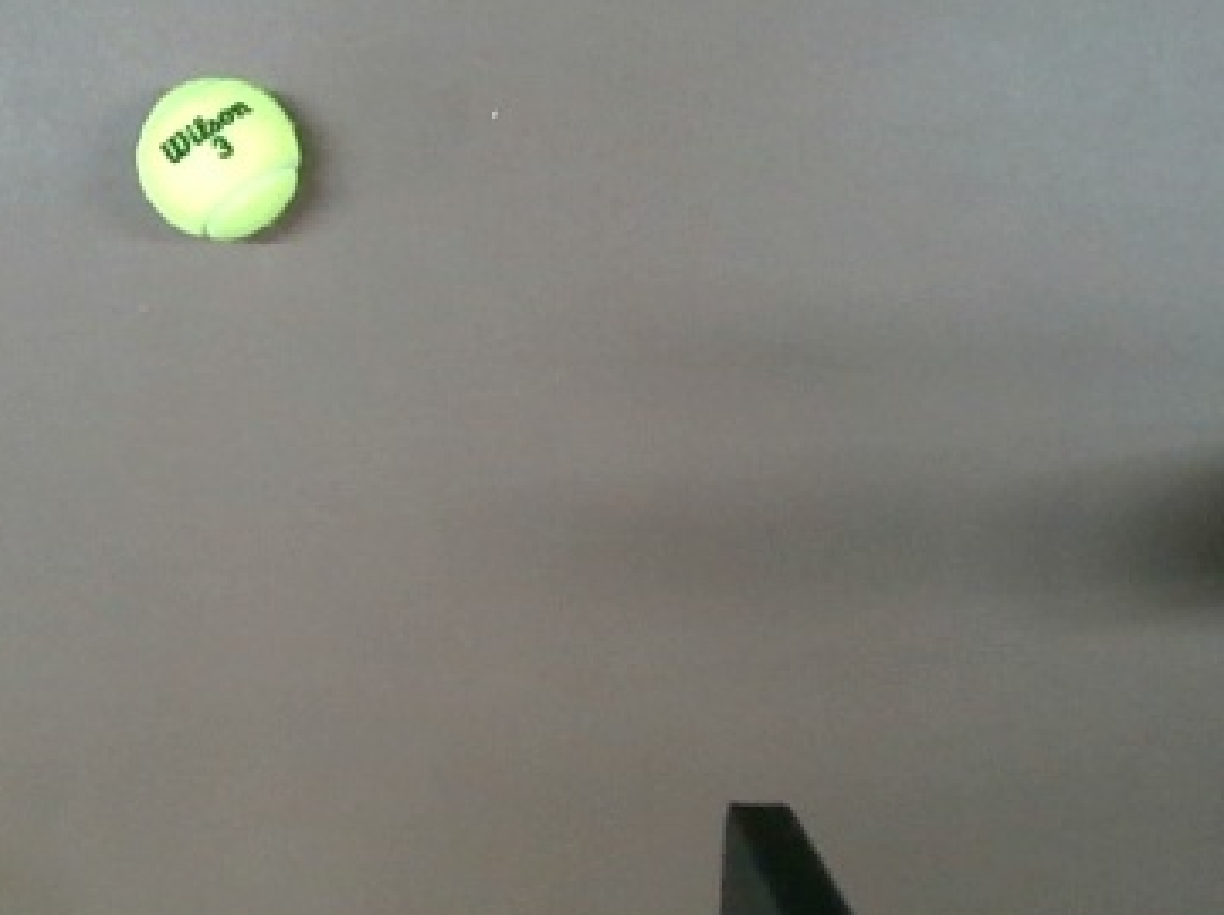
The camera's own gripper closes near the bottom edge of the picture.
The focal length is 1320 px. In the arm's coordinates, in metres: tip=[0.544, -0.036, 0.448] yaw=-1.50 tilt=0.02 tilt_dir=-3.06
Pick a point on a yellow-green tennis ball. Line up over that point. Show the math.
Yellow-green tennis ball: at (218, 144)
Where the gripper would land: (400, 411)
Error right in the picture: about -0.072 m
Error up in the picture: about 0.120 m
Picture right, in the arm's axes = (cos(yaw), sin(yaw)) = (cos(-1.50), sin(-1.50)) = (0.071, -0.997)
Picture up, in the arm's axes = (-sin(yaw), cos(yaw)) = (0.997, 0.071)
Move = error right * picture right + error up * picture up = -0.072 * (0.071, -0.997) + 0.120 * (0.997, 0.071) = (0.115, 0.080) m
New position = tip + move = (0.544, -0.036) + (0.115, 0.080) = (0.659, 0.044) m
Distance to move = sqrt(0.115^2 + 0.080^2) = 0.140 m
Lined up to begin with (within 0.02 m)? 0.140 >= 0.02, so no
